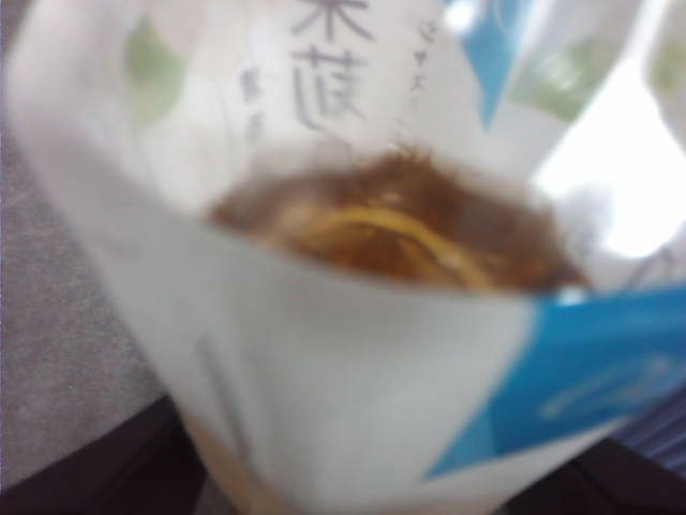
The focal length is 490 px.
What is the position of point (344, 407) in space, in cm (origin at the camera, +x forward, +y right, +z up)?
(21.1, -0.3, -6.4)

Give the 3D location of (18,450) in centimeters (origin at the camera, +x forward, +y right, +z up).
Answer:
(17.9, -12.2, -7.1)

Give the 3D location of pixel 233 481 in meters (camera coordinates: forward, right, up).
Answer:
(0.119, -0.029, -0.054)

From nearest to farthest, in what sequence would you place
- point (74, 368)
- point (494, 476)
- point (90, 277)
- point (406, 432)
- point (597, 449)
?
1. point (597, 449)
2. point (494, 476)
3. point (406, 432)
4. point (74, 368)
5. point (90, 277)

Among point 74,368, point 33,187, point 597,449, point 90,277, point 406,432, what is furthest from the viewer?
point 33,187

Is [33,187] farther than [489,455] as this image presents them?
Yes

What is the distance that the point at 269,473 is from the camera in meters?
0.131

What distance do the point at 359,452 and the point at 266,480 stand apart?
0.096 feet

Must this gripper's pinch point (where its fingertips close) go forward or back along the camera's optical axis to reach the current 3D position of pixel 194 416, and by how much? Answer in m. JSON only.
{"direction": "back", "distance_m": 0.023}

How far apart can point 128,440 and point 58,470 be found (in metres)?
0.011

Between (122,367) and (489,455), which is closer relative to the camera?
(489,455)

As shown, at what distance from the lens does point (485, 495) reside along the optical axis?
0.103m

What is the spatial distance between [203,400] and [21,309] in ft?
0.521

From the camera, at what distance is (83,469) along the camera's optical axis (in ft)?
0.251

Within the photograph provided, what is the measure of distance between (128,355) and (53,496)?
14.4 cm

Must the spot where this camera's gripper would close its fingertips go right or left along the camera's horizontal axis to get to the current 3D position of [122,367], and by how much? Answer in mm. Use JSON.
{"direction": "left", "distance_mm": 95}

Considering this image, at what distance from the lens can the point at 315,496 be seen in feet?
0.382

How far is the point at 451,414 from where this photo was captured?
201 mm

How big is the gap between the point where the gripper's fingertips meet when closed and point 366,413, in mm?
88

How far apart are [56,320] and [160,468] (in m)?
0.157

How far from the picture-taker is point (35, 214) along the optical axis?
0.248m

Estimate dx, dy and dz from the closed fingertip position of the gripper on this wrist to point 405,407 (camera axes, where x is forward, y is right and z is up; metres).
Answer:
(0.086, 0.023, -0.034)

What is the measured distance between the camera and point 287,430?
112 mm

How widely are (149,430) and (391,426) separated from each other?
0.391 ft

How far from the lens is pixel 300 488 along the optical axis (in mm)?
123

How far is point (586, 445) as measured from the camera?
84 millimetres

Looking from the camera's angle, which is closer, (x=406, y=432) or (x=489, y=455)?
(x=489, y=455)
